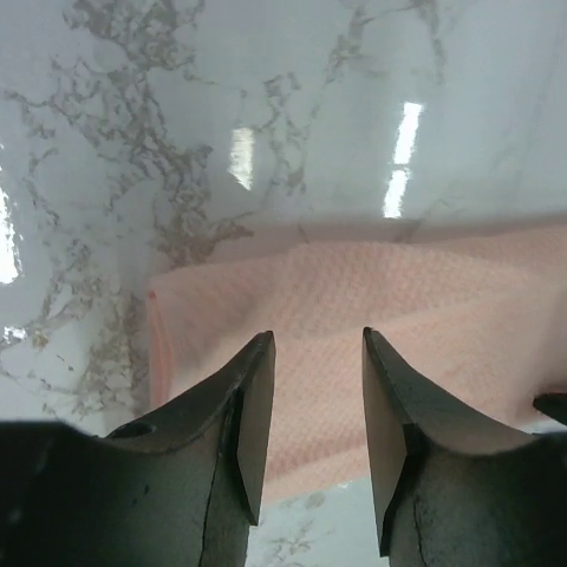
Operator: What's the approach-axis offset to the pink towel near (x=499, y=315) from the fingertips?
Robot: 2.4 inches
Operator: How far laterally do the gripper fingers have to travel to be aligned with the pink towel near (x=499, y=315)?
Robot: right: 3.7 inches
